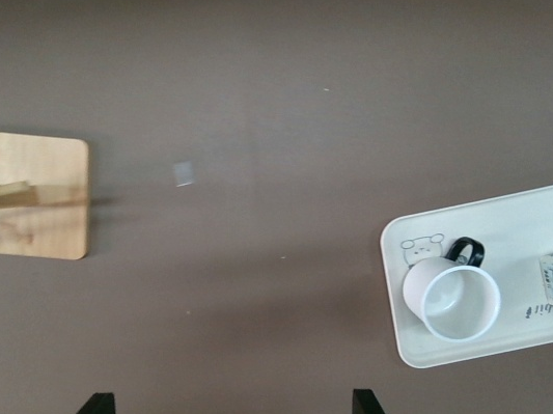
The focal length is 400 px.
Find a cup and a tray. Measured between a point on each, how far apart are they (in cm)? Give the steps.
Cup: pixel (450, 295), depth ≈ 56.2 cm
Tray: pixel (520, 227), depth ≈ 54.9 cm
Gap across the image ≈ 13.0 cm
Depth gap = 56.2 - 54.9 = 1.3 cm
Total distance = sqrt(gap across the image^2 + depth gap^2) = sqrt(13.0^2 + 1.3^2) = 13.1 cm
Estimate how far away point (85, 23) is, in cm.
51.3
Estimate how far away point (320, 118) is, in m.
0.53
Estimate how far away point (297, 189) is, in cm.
54.2
